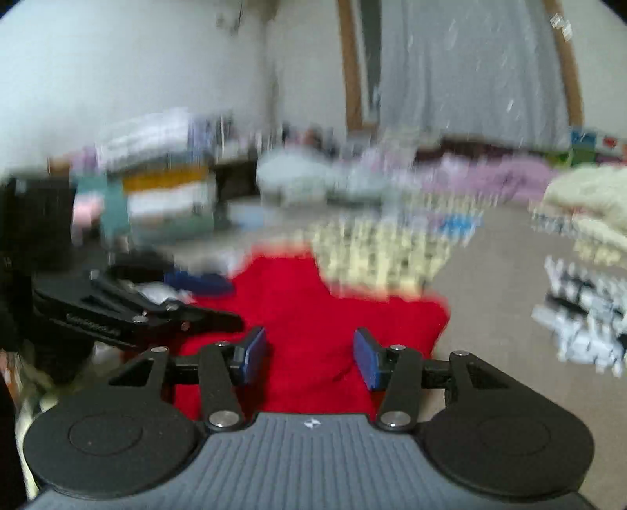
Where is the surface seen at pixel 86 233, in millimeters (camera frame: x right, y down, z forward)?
(-480, -68, 490)

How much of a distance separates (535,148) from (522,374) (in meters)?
1.53

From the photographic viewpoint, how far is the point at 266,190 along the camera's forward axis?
2.999 ft

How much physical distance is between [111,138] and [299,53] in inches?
79.45

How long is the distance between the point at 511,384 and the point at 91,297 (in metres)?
0.19

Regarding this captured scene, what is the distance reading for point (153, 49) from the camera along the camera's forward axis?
1330mm

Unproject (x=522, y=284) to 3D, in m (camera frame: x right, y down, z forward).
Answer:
(0.293, 0.027, 0.322)

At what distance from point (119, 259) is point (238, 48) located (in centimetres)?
240.7

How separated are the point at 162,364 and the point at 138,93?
6.560 ft

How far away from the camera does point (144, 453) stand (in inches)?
1.54

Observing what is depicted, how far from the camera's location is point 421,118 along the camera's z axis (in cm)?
143.5

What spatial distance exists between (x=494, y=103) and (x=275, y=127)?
1.71 meters

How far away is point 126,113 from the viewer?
4.464 ft

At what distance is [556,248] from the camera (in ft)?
1.44

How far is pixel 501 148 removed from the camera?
1.25 m

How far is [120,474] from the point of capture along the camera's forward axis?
0.107 feet

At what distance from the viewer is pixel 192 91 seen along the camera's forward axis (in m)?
1.66

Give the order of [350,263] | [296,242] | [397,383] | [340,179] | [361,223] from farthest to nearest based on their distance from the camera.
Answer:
[340,179], [361,223], [296,242], [350,263], [397,383]

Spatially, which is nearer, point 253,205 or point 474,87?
point 253,205

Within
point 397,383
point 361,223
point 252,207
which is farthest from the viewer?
point 252,207

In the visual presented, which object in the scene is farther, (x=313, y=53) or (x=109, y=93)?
(x=313, y=53)

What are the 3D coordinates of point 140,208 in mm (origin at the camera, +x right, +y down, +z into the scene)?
(-344, -115, 515)

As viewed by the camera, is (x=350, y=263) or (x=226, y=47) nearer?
(x=350, y=263)
